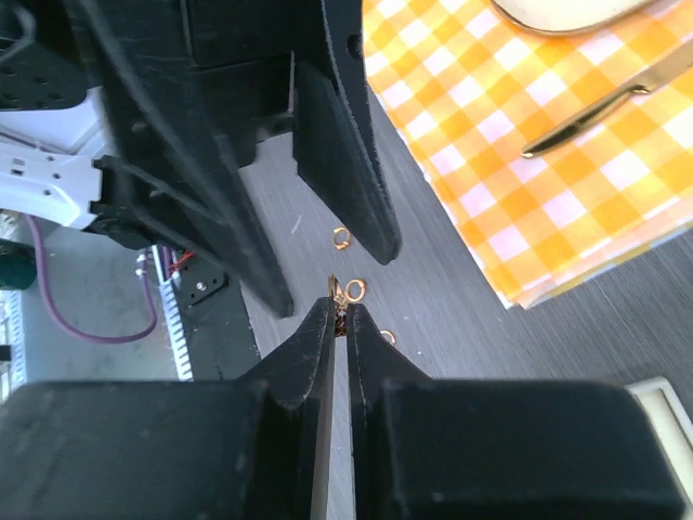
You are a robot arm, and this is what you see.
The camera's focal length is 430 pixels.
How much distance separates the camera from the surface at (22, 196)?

About 377 millimeters

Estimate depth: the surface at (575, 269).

About 337 millimeters

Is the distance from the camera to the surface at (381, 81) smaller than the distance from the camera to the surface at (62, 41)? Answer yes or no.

No

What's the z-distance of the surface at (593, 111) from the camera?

About 351 millimeters

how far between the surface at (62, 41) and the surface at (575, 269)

About 362 millimeters

